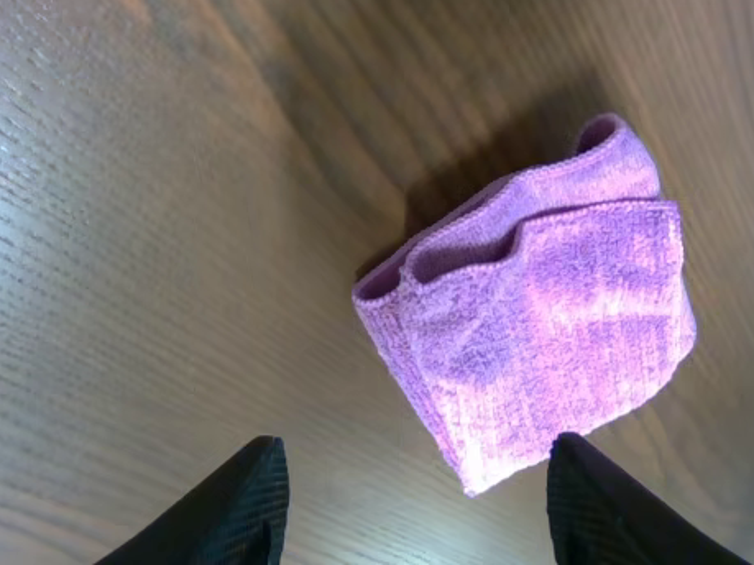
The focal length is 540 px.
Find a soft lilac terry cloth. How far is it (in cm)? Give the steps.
Pixel: (526, 312)
Opposite edges: (406, 393), (679, 223)
Span in the image = √((679 − 406)² + (393 − 223)²) = 322 px
Physical span ≈ 13.4 cm
Distance from the camera = focal length × physical span / span in the image = 540 × 13.4 / 322 = 22.5 cm
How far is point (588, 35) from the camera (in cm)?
23.6
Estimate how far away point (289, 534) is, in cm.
26.1
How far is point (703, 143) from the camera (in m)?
0.30
